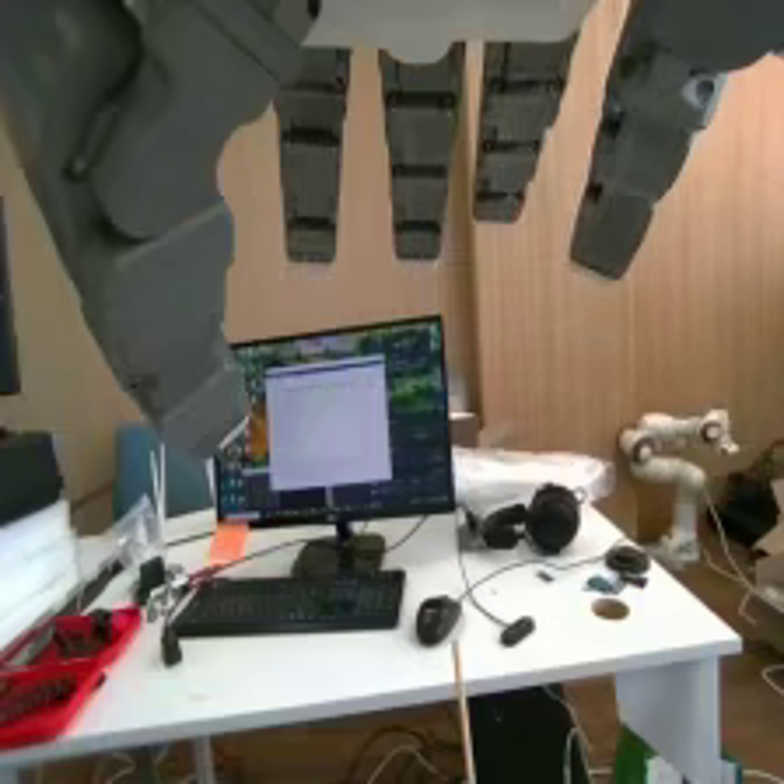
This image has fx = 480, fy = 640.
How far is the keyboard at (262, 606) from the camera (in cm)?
97.1
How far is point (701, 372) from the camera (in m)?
2.74
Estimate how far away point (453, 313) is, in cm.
263.0
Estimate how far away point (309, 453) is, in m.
1.07
